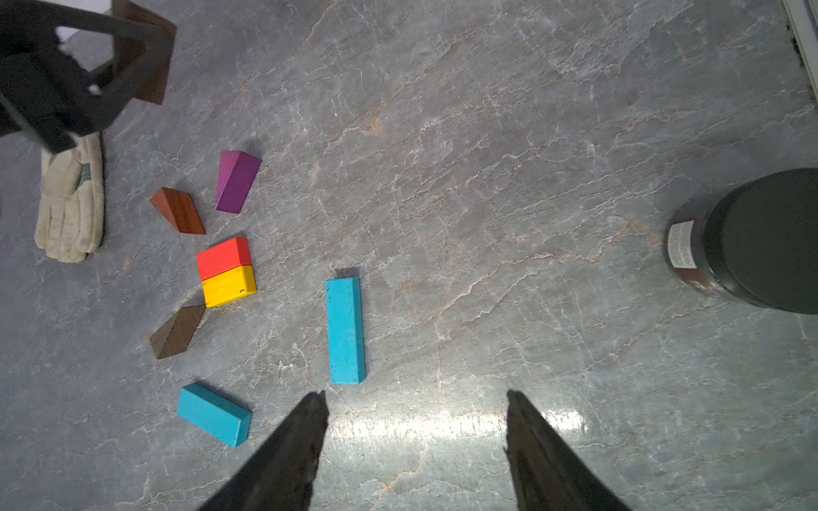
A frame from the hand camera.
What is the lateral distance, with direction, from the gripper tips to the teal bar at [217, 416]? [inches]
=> 8.1 inches to the left
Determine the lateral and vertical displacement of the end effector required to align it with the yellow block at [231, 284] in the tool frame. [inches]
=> 7.6 inches to the left and 3.1 inches down
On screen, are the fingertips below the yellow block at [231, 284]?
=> Yep
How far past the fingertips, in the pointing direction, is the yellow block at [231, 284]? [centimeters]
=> Approx. 19.5 centimeters
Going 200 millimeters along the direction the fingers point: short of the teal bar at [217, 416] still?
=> Nope
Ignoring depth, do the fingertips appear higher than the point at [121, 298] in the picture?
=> Nope
